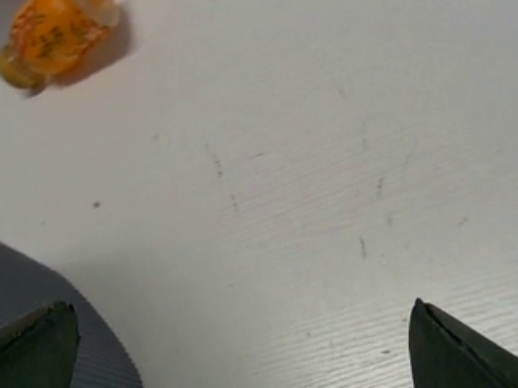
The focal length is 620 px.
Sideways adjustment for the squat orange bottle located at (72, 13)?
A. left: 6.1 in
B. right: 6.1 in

A. left: 6.1 in

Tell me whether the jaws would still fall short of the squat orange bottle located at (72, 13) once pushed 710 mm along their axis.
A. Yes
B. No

B. No

